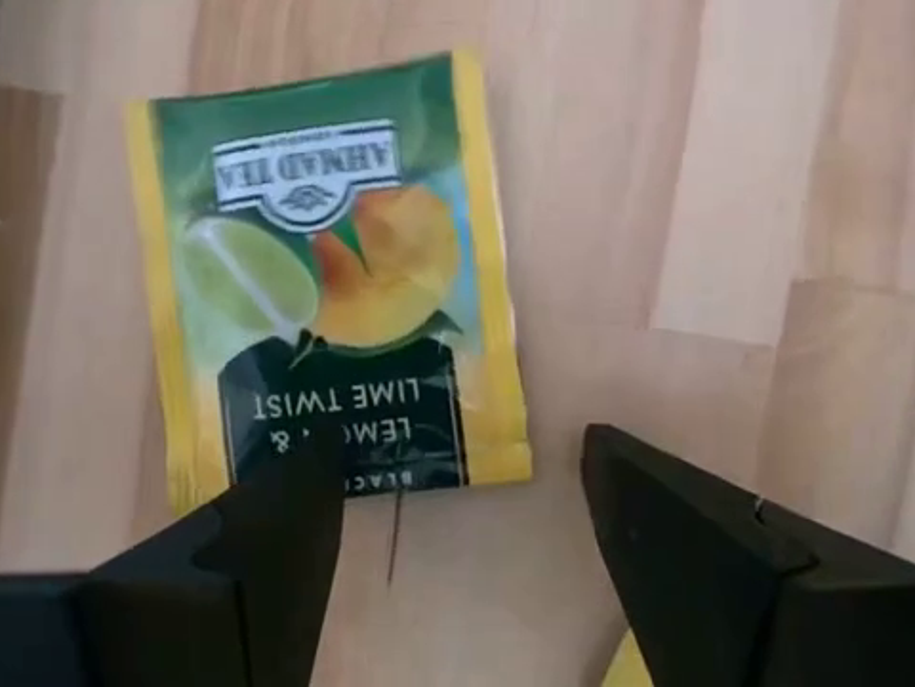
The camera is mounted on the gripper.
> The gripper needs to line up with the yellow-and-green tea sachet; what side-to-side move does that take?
Left: 22 millimetres.
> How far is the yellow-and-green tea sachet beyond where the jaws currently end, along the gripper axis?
Roughly 8 millimetres.
